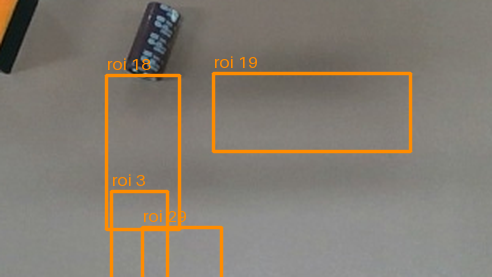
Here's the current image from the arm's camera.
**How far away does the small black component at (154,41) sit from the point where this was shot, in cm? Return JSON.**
{"estimate_cm": 52.1}

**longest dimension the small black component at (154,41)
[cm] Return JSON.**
{"estimate_cm": 6.8}

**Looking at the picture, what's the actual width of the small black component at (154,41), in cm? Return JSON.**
{"estimate_cm": 3.2}

